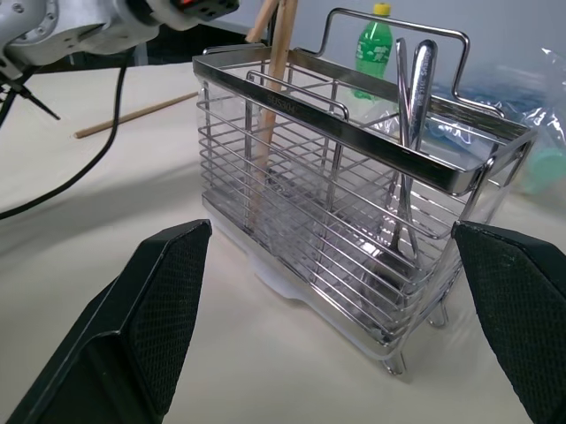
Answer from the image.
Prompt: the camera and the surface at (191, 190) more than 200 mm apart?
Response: Yes.

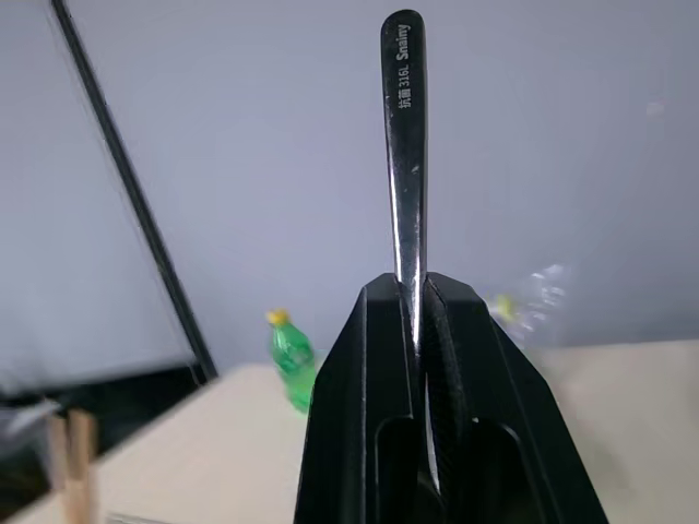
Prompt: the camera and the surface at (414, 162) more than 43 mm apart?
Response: Yes.

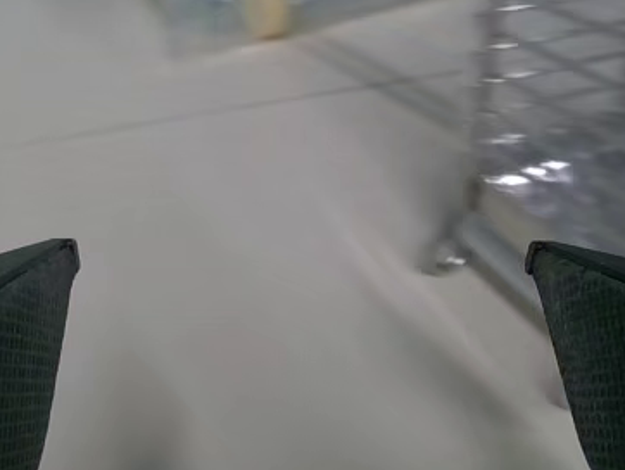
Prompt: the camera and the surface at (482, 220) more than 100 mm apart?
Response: Yes.

